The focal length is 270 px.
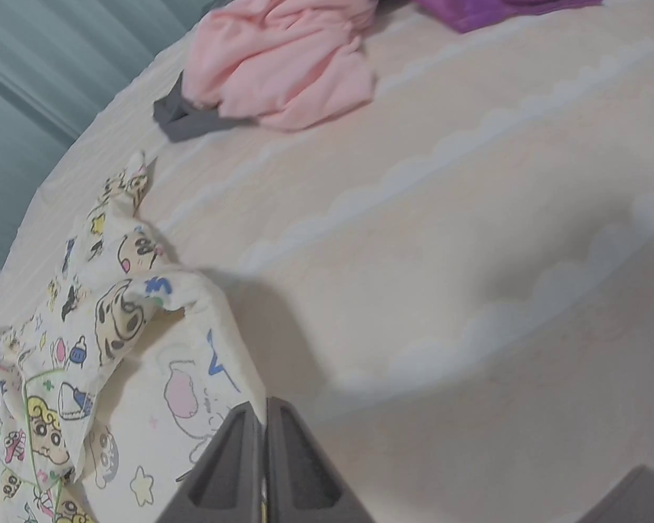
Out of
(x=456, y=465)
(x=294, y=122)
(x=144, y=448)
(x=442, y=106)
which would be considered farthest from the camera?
(x=294, y=122)

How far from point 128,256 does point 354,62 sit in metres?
0.196

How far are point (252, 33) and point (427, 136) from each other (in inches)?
5.10

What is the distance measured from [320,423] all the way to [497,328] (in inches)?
2.84

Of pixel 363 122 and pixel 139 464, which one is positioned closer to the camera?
pixel 139 464

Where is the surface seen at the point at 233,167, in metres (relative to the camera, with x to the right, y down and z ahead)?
(-0.065, -0.069, 0.184)

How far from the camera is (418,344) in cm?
9.8

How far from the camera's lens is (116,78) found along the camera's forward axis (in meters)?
0.884

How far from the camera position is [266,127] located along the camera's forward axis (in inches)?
7.56

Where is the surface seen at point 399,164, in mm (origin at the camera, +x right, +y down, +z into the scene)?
(38, -48, 136)

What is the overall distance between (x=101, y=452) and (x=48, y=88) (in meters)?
1.624

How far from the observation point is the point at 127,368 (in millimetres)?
121

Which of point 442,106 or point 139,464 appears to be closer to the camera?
point 139,464

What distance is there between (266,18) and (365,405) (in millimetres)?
241

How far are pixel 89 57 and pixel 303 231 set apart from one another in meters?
1.499

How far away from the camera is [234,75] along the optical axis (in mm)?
153

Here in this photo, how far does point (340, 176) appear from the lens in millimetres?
146

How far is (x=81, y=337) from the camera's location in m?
0.110

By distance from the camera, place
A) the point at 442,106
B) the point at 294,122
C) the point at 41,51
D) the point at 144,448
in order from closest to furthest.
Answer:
1. the point at 144,448
2. the point at 442,106
3. the point at 294,122
4. the point at 41,51

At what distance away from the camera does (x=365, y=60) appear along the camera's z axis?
0.625ft

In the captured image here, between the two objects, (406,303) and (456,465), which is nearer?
(456,465)

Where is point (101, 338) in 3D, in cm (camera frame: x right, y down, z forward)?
(-11.3, 4.1, 10.5)

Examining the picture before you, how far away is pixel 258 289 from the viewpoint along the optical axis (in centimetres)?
13.1
